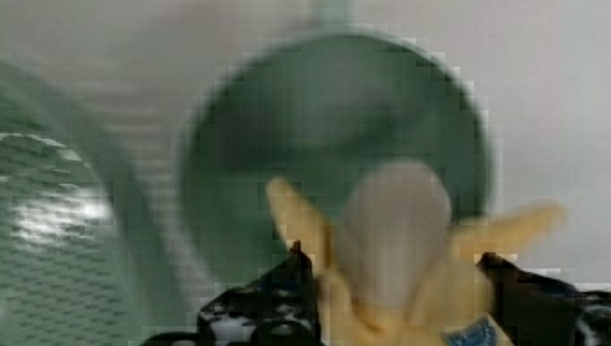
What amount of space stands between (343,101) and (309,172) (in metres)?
0.040

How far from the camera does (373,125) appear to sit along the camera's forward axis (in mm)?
285

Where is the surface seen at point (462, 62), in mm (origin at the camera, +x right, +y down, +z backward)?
(82, -58, -294)

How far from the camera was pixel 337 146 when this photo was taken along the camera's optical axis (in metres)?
0.285

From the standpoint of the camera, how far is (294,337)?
0.107 meters

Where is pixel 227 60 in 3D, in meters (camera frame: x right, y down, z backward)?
(-0.041, -0.059, -0.292)

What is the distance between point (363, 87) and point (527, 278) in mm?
154

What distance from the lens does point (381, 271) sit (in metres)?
0.157

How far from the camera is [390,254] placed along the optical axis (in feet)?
0.516

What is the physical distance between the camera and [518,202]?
10.91 inches

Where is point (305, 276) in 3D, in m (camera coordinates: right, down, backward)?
(0.000, 0.027, -0.142)

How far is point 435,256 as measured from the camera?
160mm

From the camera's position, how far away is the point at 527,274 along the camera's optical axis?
153 mm

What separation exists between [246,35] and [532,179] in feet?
0.536

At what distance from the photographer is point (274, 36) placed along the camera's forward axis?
0.295m
